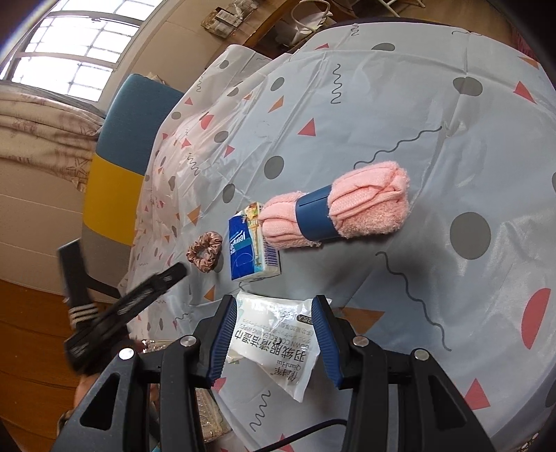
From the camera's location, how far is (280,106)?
0.265 metres

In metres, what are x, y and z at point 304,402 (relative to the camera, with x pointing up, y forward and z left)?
(-0.149, 0.157, -0.030)

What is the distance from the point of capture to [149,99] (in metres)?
0.603

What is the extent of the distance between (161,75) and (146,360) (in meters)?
1.236

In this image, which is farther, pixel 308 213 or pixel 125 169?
pixel 125 169

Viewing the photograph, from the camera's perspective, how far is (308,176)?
207 millimetres

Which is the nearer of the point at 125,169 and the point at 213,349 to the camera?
the point at 213,349

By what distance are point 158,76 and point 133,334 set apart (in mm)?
1198

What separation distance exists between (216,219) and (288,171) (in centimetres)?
14.8

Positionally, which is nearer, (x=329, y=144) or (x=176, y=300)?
(x=329, y=144)

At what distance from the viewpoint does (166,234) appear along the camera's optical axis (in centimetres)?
55.5

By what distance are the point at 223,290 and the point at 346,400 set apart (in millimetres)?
208

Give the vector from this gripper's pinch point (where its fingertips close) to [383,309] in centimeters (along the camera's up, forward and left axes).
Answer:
(-1.1, 0.4, -7.8)

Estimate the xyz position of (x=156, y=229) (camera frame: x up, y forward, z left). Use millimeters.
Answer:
(44, 636, 384)

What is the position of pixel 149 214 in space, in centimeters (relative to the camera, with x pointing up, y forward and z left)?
(11.2, 73.5, 48.4)

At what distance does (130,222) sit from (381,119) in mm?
1051

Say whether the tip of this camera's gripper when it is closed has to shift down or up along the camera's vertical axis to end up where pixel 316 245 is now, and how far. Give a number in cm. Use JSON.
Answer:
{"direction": "up", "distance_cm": 3.4}

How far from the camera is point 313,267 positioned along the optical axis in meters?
0.185

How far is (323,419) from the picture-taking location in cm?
13.8

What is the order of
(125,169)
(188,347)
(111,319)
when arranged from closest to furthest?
(188,347)
(111,319)
(125,169)

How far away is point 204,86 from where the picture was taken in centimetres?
47.0

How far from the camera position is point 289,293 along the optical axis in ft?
0.654

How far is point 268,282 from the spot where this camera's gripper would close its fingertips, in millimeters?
94

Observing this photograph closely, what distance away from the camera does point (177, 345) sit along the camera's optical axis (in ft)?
0.236

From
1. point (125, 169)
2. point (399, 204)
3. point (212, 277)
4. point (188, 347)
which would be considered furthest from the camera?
point (125, 169)

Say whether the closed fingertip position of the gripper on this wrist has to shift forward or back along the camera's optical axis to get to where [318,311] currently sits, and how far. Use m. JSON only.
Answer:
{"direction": "back", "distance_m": 0.026}

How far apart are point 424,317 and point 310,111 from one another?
241 mm
